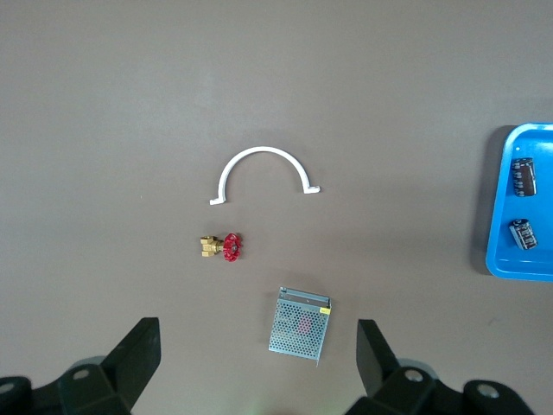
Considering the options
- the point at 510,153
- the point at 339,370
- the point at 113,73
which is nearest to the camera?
the point at 510,153

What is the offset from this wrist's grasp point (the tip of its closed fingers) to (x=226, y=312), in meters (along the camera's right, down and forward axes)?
(-0.095, 0.141, 0.506)

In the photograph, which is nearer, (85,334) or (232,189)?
(232,189)

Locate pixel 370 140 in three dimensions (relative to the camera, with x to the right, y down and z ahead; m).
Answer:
(0.159, -0.123, 0.583)

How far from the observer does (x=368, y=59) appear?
1.834 feet

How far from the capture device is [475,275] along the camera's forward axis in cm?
61.1

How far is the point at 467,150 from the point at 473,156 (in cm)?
1.7

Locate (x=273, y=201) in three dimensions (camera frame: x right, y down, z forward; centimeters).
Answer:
(-1.1, -1.7, 62.0)

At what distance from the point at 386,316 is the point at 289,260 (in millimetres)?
216

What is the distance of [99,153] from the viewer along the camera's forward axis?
0.633 metres

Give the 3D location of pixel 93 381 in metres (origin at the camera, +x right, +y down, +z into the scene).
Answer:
(-0.056, 0.052, 0.101)

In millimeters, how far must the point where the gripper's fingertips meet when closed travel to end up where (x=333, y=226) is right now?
468

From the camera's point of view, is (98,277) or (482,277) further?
(98,277)

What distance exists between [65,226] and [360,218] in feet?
1.908

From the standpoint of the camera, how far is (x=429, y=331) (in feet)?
2.097

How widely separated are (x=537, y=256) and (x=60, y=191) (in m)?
0.903

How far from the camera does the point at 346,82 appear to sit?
0.569 meters

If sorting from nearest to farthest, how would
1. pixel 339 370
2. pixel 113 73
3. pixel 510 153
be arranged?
pixel 510 153 → pixel 113 73 → pixel 339 370

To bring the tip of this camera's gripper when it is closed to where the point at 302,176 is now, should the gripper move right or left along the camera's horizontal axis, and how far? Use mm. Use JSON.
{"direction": "right", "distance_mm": 51}

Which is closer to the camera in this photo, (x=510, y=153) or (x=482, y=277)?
(x=510, y=153)

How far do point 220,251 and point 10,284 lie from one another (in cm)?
46.9

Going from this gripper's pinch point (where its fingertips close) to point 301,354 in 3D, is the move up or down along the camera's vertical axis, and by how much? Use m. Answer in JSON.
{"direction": "down", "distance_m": 0.215}

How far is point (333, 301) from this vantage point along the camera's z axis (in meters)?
0.645

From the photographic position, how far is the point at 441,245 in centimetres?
60.7

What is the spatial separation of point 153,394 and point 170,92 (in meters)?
0.629

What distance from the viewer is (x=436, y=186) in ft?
1.929

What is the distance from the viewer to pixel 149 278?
26.47 inches
